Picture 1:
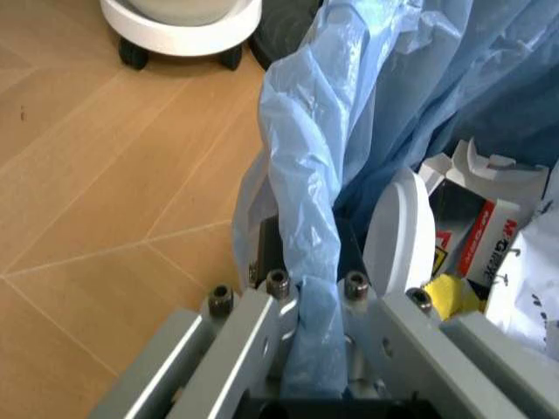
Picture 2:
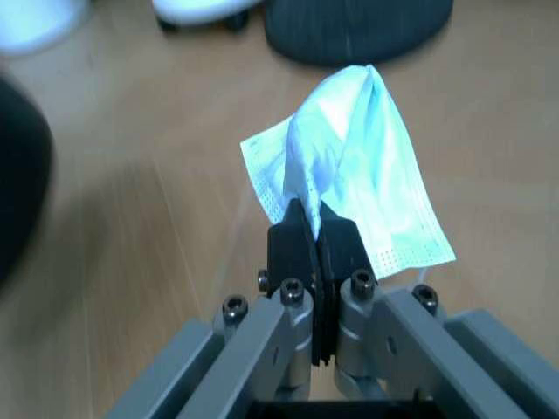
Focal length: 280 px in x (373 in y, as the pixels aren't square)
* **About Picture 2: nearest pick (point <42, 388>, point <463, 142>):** point <42, 388>
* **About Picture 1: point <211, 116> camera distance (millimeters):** 638
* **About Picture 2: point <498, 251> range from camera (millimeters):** 334
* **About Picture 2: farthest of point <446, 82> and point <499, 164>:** point <446, 82>
